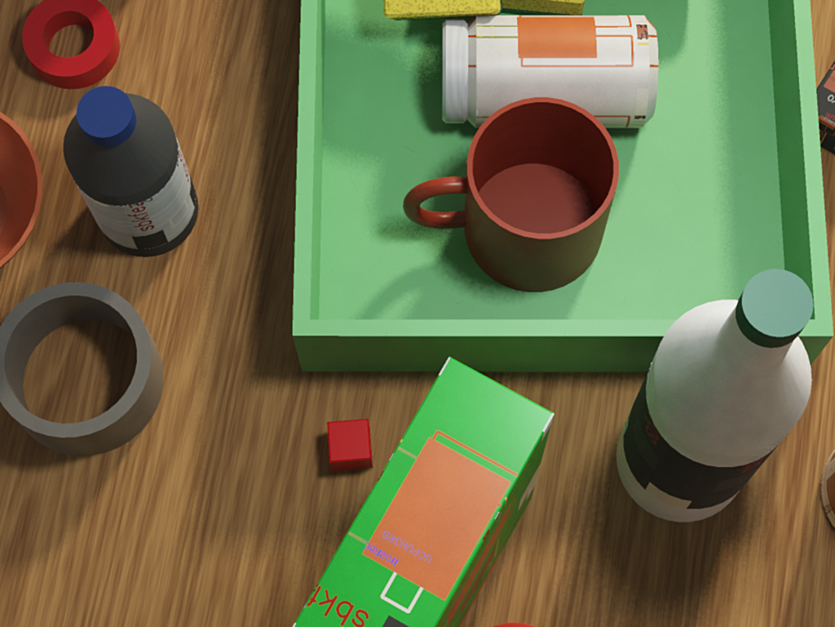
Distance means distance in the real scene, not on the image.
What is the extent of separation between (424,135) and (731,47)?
20.2 cm

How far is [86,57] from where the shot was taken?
108.0 cm

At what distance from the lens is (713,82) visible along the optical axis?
1089 millimetres

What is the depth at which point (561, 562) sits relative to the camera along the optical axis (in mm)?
1003

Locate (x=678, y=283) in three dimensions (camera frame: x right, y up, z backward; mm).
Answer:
(157, 18, -1050)

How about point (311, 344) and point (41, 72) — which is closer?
point (311, 344)

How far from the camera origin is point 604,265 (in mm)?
1053

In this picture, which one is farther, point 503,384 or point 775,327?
point 503,384

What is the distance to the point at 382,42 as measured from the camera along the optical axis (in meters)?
1.10

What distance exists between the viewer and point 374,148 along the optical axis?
42.42 inches

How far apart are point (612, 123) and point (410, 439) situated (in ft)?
1.03

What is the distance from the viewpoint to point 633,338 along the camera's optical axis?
0.97 metres

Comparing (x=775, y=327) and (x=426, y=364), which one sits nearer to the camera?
(x=775, y=327)

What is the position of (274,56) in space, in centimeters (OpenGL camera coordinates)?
(-9.0, 16.2, -110.0)

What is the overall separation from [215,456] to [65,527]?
9.6 cm

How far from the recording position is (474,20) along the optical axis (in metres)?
1.04

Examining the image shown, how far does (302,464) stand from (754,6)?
40.8cm
